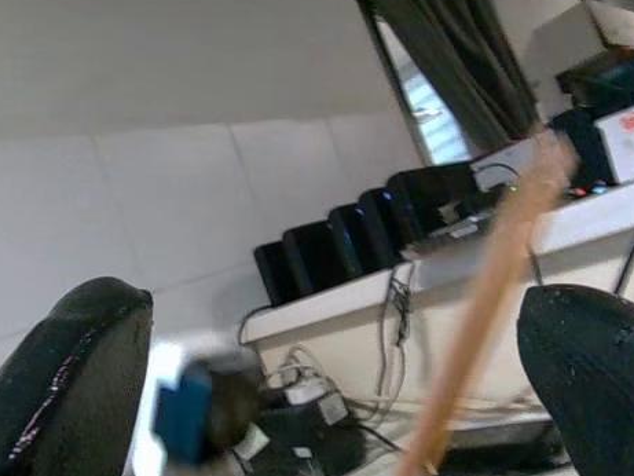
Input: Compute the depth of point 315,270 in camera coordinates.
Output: around 918 mm
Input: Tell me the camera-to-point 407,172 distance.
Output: around 796 mm
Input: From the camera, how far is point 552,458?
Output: around 549 mm
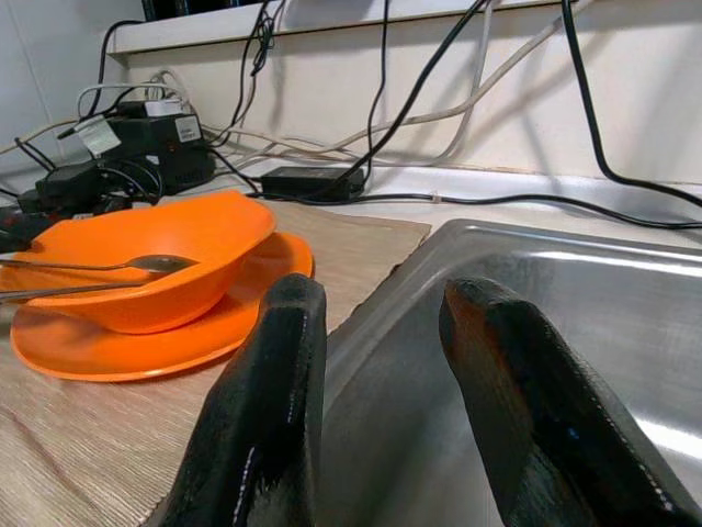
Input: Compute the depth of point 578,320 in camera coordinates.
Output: around 378 mm
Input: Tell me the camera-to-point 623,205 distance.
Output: around 423 mm
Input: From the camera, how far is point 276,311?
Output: around 77 mm
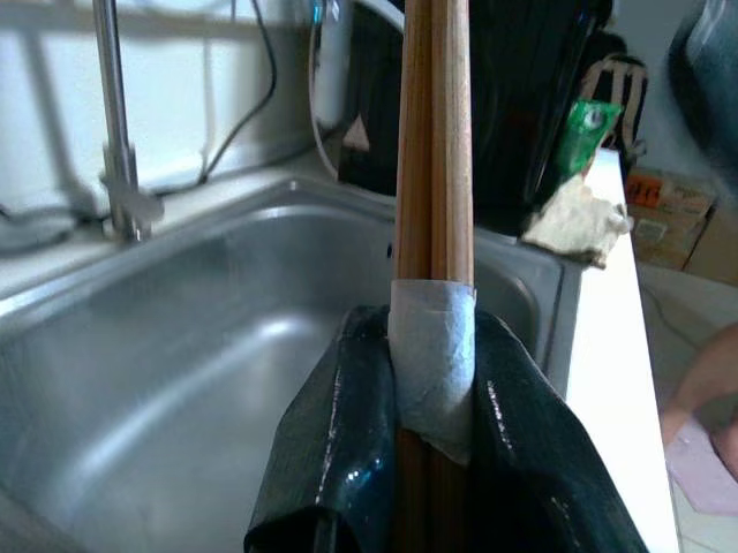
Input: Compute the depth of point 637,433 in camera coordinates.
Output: around 358 mm
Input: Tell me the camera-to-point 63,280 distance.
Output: around 415 mm
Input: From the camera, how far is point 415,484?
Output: around 68 mm
